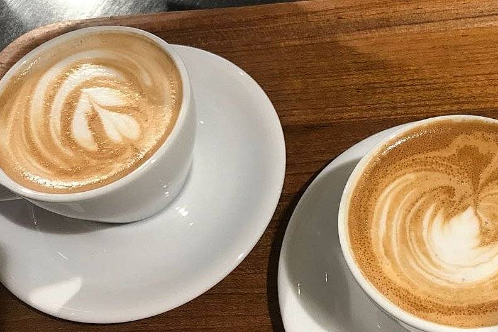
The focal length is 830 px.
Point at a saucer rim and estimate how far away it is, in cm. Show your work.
Position in the image: (211, 279)
Edges: (57, 317), (279, 121)
Span in the image = √((279 − 57)² + (317 − 121)²) = 296 px
Physical span ≈ 13.6 cm
Distance from the camera = focal length × physical span ÷ span in the image = 830 × 13.6 ÷ 296 = 38.1 cm
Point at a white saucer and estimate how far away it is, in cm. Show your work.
Position in the image: (160, 238)
Edges: (26, 302), (282, 132)
Span in the image = √((282 − 26)² + (302 − 132)²) = 307 px
Physical span ≈ 14.6 cm
Distance from the camera = focal length × physical span ÷ span in the image = 830 × 14.6 ÷ 307 = 39.5 cm
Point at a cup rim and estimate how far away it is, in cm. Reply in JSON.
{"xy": [435, 327], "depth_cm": 30.8}
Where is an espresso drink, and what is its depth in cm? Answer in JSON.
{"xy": [464, 224], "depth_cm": 33.6}
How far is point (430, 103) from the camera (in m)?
0.432
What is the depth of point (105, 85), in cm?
39.6
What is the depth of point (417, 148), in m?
0.352
